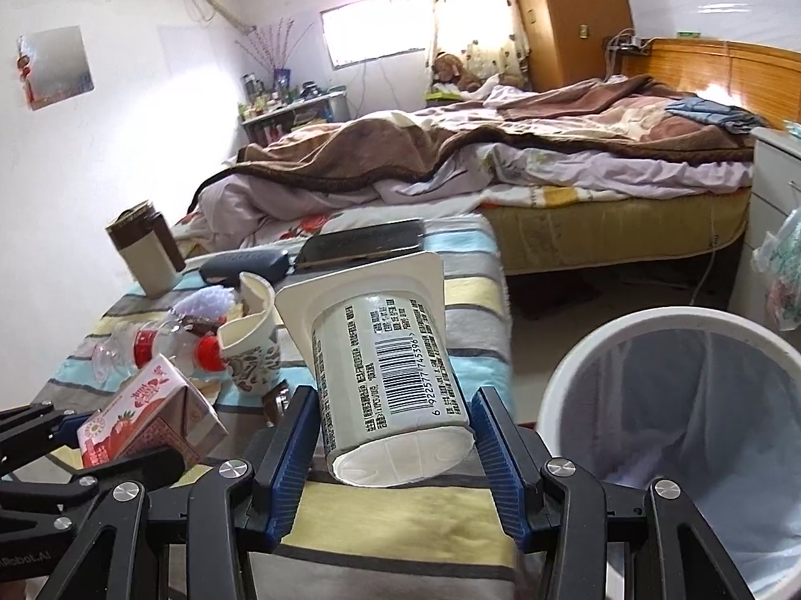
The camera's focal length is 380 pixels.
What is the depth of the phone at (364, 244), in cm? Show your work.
Real size ≈ 15.7 cm
Edge pixels: (297, 256), (423, 235)
Size in the image = sqrt((423 - 297)^2 + (256 - 235)^2) = 128 px
Distance from the camera = focal length * real size / size in the image = 380 * 15.7 / 128 = 46.6 cm
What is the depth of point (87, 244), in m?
1.197
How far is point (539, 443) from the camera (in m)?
0.086
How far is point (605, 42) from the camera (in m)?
1.494
